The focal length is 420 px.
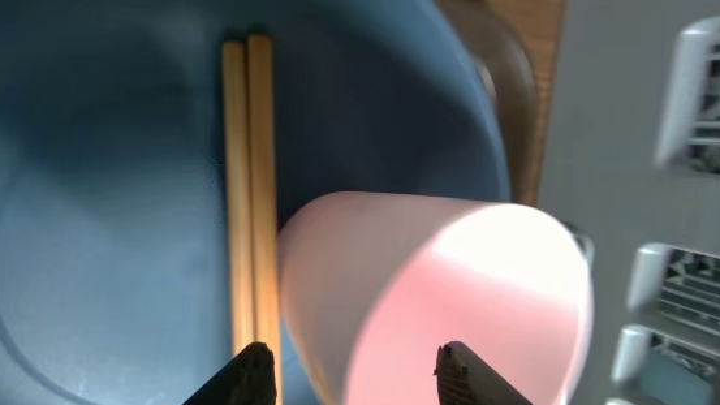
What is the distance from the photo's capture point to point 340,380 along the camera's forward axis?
0.082 meters

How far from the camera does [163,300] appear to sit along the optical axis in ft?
0.465

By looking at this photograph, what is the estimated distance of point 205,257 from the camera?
0.147 m

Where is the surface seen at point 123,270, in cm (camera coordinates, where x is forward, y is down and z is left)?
(13.5, 2.2, 7.7)

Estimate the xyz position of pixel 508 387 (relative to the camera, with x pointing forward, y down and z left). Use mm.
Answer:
(69, 31, -25)

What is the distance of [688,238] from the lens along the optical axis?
18.2cm

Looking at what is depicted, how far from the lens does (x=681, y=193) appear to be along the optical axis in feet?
0.604

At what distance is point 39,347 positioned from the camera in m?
0.125

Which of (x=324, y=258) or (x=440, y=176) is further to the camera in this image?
(x=440, y=176)

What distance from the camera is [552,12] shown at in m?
0.223

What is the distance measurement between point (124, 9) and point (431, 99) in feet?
0.328

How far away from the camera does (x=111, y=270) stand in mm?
133

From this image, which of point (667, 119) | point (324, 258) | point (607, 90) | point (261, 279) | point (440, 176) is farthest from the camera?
point (607, 90)

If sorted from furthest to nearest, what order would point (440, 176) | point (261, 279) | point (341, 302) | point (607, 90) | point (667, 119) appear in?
point (607, 90), point (667, 119), point (440, 176), point (261, 279), point (341, 302)

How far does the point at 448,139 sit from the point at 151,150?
101 mm

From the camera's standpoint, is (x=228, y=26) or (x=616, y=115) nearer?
(x=228, y=26)

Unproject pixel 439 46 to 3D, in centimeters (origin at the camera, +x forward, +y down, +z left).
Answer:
(13.2, -4.8, -2.4)

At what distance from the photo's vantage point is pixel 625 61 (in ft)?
0.668

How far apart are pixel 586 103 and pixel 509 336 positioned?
148mm

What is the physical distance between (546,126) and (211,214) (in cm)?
18.2

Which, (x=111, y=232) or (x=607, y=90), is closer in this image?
(x=111, y=232)

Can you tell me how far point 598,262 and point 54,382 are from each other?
0.233 m

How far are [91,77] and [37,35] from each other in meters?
0.016
